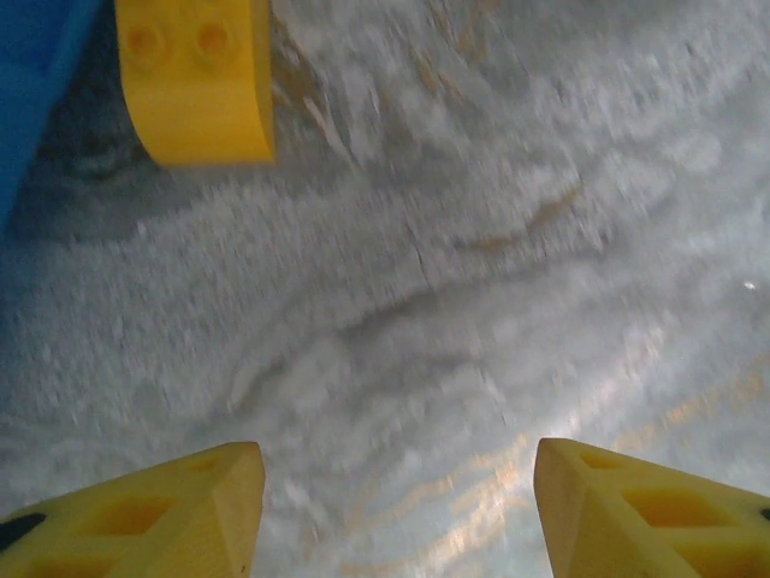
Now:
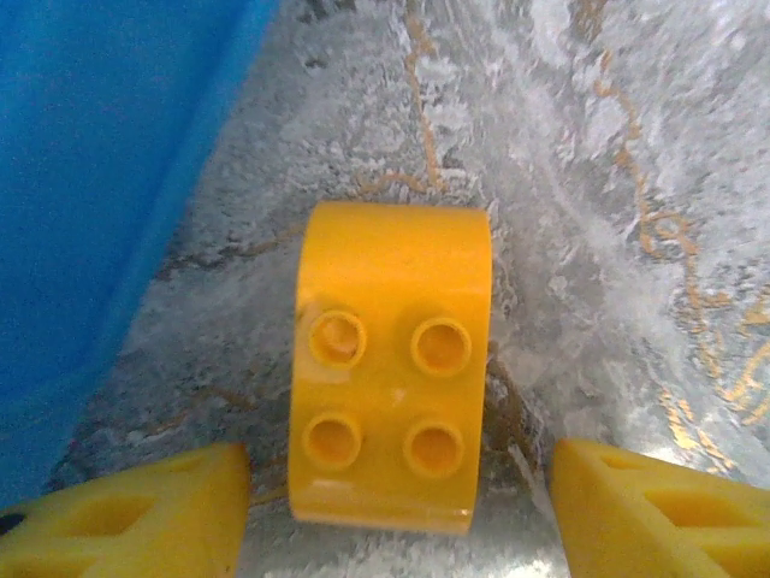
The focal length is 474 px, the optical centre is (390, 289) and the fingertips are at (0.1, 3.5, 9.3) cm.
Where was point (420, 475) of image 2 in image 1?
[206, 59]
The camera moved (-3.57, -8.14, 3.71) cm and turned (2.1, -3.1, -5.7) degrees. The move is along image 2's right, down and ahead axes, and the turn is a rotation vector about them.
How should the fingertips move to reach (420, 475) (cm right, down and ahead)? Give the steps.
Same point in image 1: (206, 59)
Lens distortion: small
Without the rotation = (206, 59) rotated by (-2.1, 3.1, 5.7) degrees = (260, 69)
Disparity in y = 69 - 475 = -406 px
Pixels from centre = 69 - 289 = -220 px
Depth = (focal length * move down - pixels from centre * move ahead) / disparity = (474 * (-8.14) - (-220) * 3.71) / (-406) = (-3858.36 - (-816.2)) / (-406) = -3042.16 / (-406) = 7.5 cm
Right of the camera = (x - centre x) * depth / focal length = (420 - 390) * 7.5 / 474 = 0.5 cm
Down from the camera = (y - centre y) * depth / focal length = (475 - 289) * 7.5 / 474 = 2.9 cm
From the fingertips = (right, down, depth) - fingertips = (0.5, 2.9, 7.5) - (0.1, 3.5, 9.3) = (0.4, -0.6, -1.8) cm
Between the fingers? maybe
